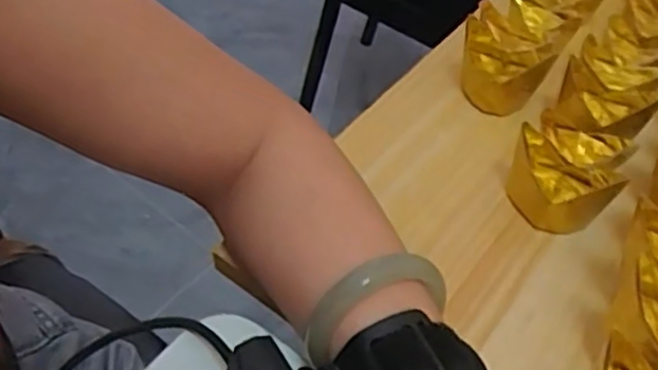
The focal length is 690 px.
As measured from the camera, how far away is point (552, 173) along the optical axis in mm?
374

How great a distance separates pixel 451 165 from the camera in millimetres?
400

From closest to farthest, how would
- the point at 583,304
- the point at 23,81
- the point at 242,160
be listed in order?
1. the point at 23,81
2. the point at 242,160
3. the point at 583,304

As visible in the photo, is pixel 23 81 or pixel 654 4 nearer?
pixel 23 81

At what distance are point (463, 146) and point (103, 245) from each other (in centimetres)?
93.7

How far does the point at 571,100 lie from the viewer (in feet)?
1.30

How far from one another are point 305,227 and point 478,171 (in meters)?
0.14

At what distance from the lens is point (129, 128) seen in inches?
10.71

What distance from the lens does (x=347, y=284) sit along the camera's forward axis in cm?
28.0

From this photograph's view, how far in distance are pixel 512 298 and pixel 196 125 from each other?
17.6 cm

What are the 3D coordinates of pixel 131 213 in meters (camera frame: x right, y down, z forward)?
(-0.353, 0.050, 1.241)

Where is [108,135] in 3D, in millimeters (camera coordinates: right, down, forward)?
(-88, -20, 275)

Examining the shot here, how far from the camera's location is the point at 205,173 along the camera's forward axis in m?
0.31

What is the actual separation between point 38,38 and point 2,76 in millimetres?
23

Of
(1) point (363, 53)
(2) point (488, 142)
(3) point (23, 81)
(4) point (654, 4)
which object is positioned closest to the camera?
(3) point (23, 81)

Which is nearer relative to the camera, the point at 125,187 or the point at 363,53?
the point at 125,187

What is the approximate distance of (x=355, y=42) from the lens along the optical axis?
1.57m

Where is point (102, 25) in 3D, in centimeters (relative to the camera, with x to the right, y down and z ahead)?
(-7.9, -5.6, 24.2)

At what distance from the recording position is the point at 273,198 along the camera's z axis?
30.0cm

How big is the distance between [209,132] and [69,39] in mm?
74

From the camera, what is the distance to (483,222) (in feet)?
1.24

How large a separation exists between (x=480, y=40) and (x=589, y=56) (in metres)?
0.07

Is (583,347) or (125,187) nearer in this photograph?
(583,347)
